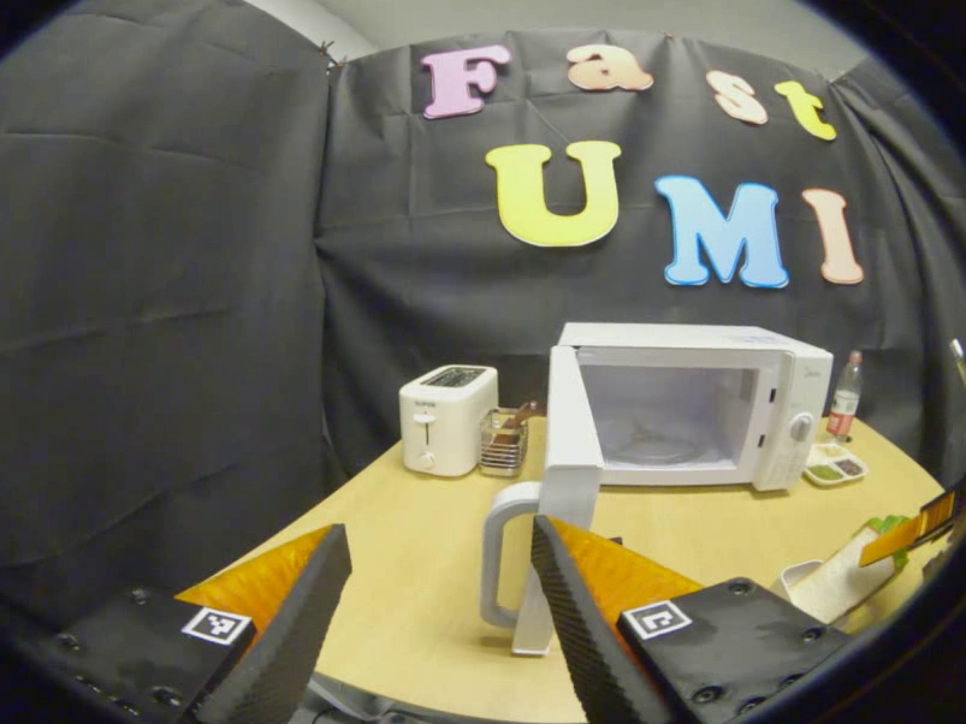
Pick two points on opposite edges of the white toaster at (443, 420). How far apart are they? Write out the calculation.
Physical span ≈ 14.3 cm
Opposite edges: (401, 420), (481, 420)
Apparent span = 481 - 401 = 80 px
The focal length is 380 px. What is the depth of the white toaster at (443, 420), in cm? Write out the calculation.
Depth = focal length · physical span / apparent span = 380 · 14.3 / 80 = 67.9 cm
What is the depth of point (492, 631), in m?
0.296
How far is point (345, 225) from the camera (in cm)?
104.1
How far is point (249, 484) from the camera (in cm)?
83.2
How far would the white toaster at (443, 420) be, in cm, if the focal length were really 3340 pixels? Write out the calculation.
Depth = focal length · physical span / apparent span = 3340 · 14.3 / 80 = 597.0 cm
